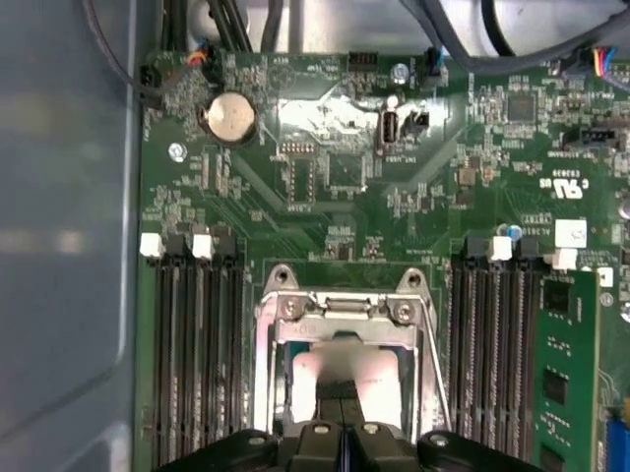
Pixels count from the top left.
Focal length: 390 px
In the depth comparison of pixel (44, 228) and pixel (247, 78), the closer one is pixel (44, 228).
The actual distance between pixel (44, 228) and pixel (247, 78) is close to 9.9 cm.
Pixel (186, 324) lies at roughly 16.5 cm from the camera.
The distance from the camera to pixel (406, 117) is 16.2 cm.
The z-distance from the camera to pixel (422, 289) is 16.4 cm.
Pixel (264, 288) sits 16.6 cm from the camera.
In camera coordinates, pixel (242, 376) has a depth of 16.5 cm.
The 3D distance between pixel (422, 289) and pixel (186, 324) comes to 10.1 cm.
